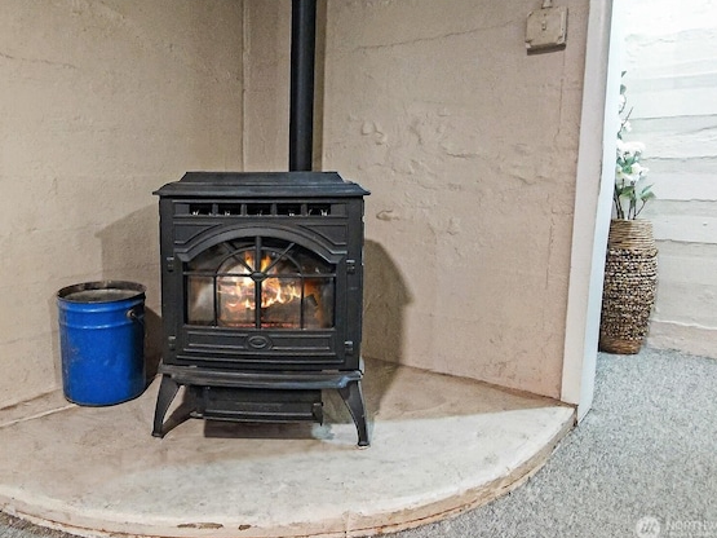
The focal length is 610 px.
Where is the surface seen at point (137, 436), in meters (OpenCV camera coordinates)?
(-0.64, 0.48, 1.74)

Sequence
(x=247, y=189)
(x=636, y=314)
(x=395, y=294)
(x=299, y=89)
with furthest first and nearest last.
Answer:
(x=636, y=314)
(x=395, y=294)
(x=299, y=89)
(x=247, y=189)

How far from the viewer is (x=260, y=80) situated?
264cm

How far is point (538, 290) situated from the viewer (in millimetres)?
2142

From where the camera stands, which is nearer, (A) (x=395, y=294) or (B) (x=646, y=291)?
(A) (x=395, y=294)

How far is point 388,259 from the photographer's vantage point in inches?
96.4

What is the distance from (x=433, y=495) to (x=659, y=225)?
7.14ft

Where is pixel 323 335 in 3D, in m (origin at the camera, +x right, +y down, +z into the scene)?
(-0.10, 0.18, 1.68)

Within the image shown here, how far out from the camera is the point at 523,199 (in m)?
2.14

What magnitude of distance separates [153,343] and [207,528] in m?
1.19

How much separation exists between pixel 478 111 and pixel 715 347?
172 cm

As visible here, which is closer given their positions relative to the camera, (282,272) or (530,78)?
(282,272)

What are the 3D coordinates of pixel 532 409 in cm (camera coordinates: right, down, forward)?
(58, 47, 205)

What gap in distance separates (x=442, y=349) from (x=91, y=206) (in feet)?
4.54

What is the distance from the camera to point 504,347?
2.23m

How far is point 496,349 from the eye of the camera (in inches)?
88.6

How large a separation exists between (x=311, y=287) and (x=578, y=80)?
3.60 ft

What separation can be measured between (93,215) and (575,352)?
1714 millimetres

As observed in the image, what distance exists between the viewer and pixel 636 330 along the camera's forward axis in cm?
290

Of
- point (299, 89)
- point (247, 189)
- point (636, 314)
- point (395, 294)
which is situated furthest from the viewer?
point (636, 314)

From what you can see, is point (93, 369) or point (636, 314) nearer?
point (93, 369)

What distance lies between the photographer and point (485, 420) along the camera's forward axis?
6.36 feet

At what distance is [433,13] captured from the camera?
2255mm
